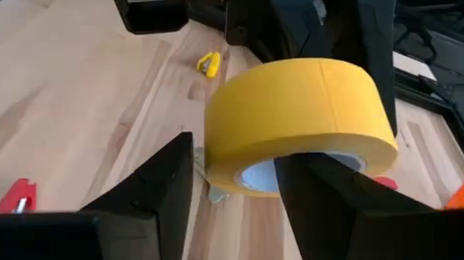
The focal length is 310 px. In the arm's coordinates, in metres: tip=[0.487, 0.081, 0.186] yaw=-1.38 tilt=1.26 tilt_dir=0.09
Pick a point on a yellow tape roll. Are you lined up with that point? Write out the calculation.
Yellow tape roll: pixel (300, 106)
Where the gripper would land, going straight down: (239, 143)
Error right in the image ≈ 0.005 m
Error up in the image ≈ -0.010 m, ignoring height (the point only appears above the landing spot because of the viewpoint)
Image right, in the arm's axes = (cos(yaw), sin(yaw)) = (cos(-1.38), sin(-1.38)) = (0.190, -0.982)
Image up, in the arm's axes = (-sin(yaw), cos(yaw)) = (0.982, 0.190)
Move = error right × image right + error up × image up = 0.005 × (0.190, -0.982) + (-0.010) × (0.982, 0.190) = (-0.009, -0.007) m
Goal = tip + move = (0.487, 0.081) + (-0.009, -0.007) = (0.478, 0.074) m
Distance to move = √((-0.009)² + (-0.007)²) = 0.011 m
Lined up (within 0.02 m)? 0.011 < 0.02, so yes
